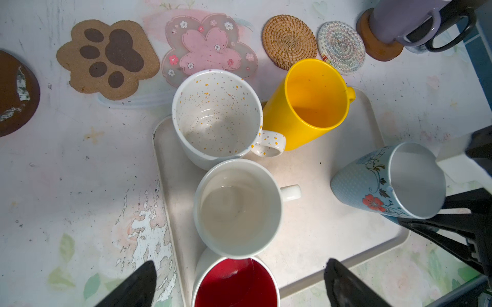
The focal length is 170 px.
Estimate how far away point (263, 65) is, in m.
0.30
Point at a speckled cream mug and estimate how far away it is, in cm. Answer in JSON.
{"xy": [216, 110], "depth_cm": 24.7}
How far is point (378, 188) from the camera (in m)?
0.20
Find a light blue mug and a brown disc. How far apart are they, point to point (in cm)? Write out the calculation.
Light blue mug: at (388, 171), depth ≈ 18.8 cm
Brown disc: at (289, 41), depth ≈ 31.3 cm
Offset in the image plane ≈ 22.8 cm
Depth offset = 31.3 − 18.8 = 12.5 cm
Distance = √(offset in the image plane² + depth offset²) = √(22.8² + 12.5²) = 26.0 cm
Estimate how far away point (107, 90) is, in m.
0.24
